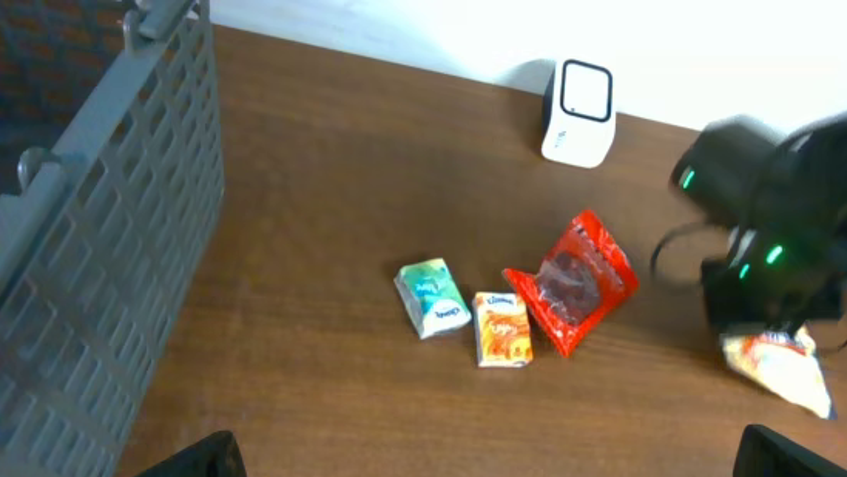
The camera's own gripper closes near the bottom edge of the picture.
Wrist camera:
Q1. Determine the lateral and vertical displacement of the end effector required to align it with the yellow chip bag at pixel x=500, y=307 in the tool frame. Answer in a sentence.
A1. Shift 0.6cm to the right and 18.0cm down.

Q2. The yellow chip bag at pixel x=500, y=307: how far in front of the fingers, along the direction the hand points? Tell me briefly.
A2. Estimated 37.5cm.

